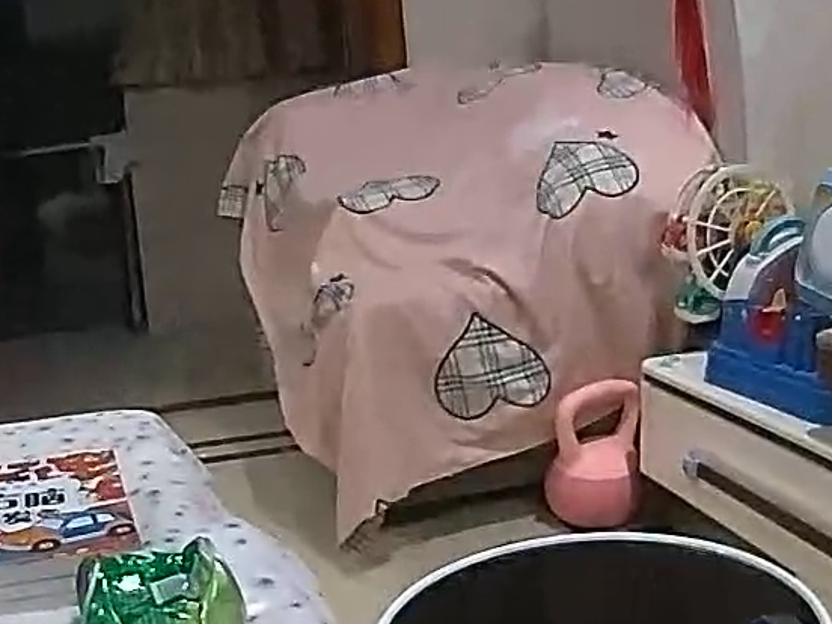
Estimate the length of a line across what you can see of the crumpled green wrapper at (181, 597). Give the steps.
Physical size ~ 8.0 cm
Endpoints: (77, 618), (238, 586)
Apparent size = sqrt((238 - 77)**2 + (618 - 586)**2) = 164 px
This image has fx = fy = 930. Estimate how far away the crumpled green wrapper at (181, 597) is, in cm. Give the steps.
Distance from the camera = focal length * physical size / apparent size = 930 * 8.0 / 164 = 45.4 cm
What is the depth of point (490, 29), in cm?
247.3
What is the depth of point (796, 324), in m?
1.165
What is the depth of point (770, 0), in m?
1.492
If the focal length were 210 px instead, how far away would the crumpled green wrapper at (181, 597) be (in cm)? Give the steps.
Distance from the camera = focal length * physical size / apparent size = 210 * 8.0 / 164 = 10.2 cm
